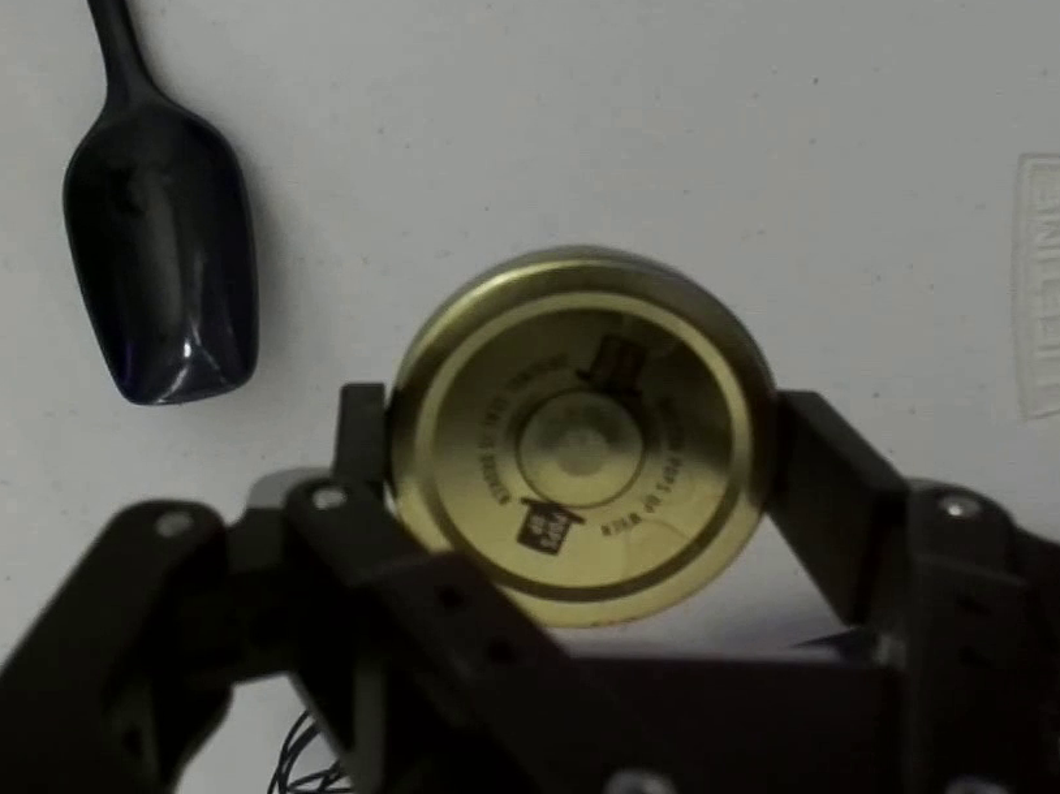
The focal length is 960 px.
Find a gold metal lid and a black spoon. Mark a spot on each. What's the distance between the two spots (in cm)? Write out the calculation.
Gold metal lid: at (584, 401), depth: about 15.4 cm
Black spoon: at (155, 184), depth: about 26.5 cm
Gap across the image: about 11.2 cm
Depth gap = 26.5 - 15.4 = 11.1 cm
Total distance = sqrt(gap across the image^2 + depth gap^2) = sqrt(11.2^2 + 11.1^2) = 15.8 cm
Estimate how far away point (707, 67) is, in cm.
26.3
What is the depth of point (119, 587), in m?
0.101
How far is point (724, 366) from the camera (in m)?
0.152
